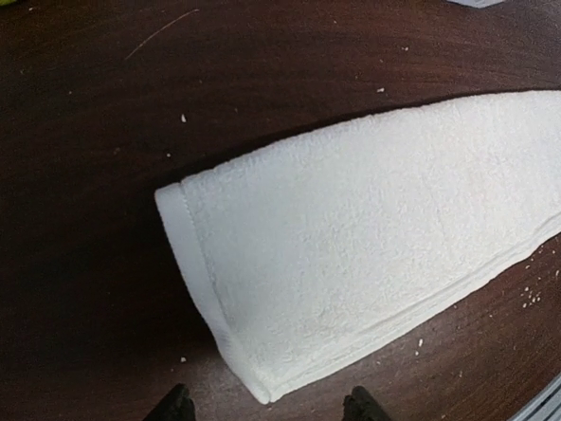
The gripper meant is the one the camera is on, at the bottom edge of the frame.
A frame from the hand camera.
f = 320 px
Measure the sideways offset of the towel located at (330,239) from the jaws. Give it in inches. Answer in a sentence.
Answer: Measured left/right from the fingertips, the towel located at (330,239) sits 1.3 in to the right.
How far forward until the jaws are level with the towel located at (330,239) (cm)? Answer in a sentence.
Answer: Along where the gripper points, the separation between its tips and the towel located at (330,239) is 8.9 cm.
